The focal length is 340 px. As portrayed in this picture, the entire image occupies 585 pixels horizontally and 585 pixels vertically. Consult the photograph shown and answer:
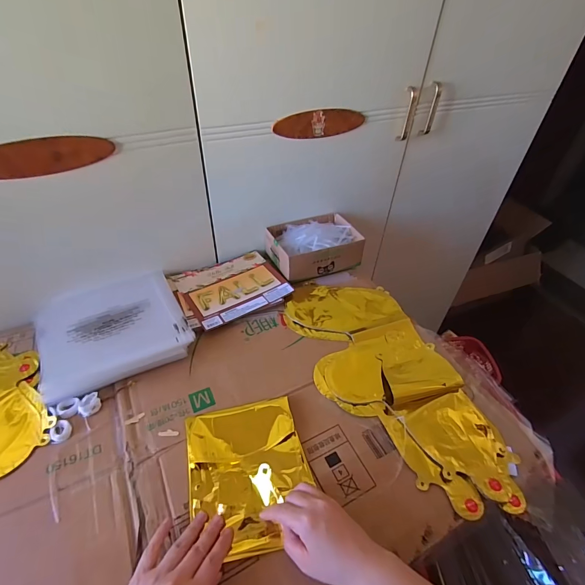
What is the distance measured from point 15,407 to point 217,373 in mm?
280

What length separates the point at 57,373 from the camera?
51.1cm

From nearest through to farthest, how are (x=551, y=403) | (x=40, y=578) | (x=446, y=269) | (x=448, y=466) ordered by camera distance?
(x=40, y=578) → (x=448, y=466) → (x=446, y=269) → (x=551, y=403)

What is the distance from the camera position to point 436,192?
4.279 ft

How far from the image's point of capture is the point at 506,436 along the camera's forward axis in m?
0.497

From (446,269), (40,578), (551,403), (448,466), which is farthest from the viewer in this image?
(551,403)

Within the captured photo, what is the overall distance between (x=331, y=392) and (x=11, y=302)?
54.7cm

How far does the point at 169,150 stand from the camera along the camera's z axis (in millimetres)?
630

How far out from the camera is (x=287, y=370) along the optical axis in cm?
55.3

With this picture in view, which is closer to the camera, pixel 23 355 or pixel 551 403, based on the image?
pixel 23 355

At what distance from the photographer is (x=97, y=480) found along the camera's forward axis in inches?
16.82

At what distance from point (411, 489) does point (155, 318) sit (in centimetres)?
47.4

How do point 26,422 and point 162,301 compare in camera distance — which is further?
point 162,301

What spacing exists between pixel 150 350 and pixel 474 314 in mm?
1874

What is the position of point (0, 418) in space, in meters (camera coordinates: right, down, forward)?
(-0.403, 0.174, 0.470)

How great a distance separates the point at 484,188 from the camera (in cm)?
115.5

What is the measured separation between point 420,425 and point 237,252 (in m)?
0.502

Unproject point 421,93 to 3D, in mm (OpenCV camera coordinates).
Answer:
(274, -422, 722)

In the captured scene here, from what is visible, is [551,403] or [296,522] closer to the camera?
[296,522]

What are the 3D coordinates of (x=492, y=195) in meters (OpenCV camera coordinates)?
(0.669, -0.324, 1.139)

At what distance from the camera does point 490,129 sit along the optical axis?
3.545 feet

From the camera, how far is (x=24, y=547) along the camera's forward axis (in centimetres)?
37.5

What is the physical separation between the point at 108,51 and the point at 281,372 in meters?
0.624
